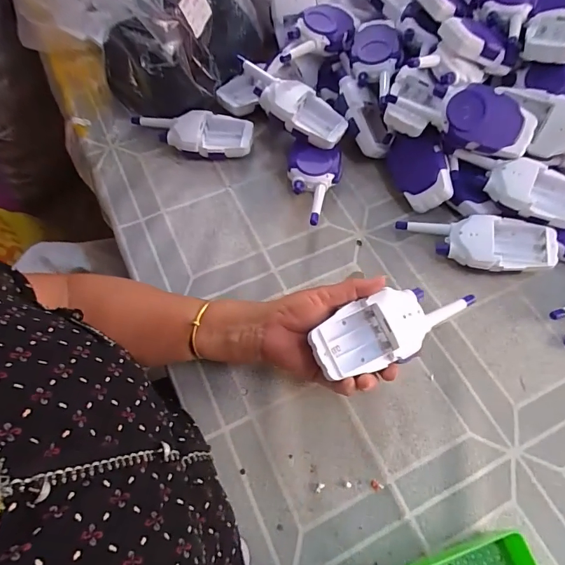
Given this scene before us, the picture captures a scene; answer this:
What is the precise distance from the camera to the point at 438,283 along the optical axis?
455 mm

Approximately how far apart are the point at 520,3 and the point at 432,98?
0.438 feet

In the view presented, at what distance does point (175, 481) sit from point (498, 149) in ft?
1.472

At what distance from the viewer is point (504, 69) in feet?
1.496

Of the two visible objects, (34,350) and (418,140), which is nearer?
(34,350)

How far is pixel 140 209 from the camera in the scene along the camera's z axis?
482 mm

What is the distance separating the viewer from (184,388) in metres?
0.389

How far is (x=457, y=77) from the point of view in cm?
44.7

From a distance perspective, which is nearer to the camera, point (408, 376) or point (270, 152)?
point (408, 376)

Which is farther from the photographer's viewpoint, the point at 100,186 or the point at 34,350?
the point at 100,186

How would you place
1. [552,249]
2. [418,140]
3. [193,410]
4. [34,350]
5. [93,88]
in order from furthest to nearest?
[93,88]
[418,140]
[552,249]
[193,410]
[34,350]

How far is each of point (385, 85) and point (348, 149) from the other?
8.5 centimetres

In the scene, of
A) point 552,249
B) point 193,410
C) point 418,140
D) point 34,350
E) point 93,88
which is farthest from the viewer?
point 93,88

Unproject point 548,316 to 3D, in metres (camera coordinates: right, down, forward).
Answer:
(0.284, 0.036, 0.432)

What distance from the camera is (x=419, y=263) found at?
0.465 meters

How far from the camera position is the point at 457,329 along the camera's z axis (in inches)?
16.74

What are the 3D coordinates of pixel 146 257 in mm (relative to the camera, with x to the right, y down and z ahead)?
(-154, -28, 458)

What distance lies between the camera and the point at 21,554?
16.9cm

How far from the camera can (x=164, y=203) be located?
1.605 feet

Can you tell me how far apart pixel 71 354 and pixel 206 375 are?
6.38 inches

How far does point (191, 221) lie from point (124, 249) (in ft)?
0.269

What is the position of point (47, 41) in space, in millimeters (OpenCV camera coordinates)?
(-348, -357, 599)

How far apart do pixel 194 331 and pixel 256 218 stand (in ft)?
0.580
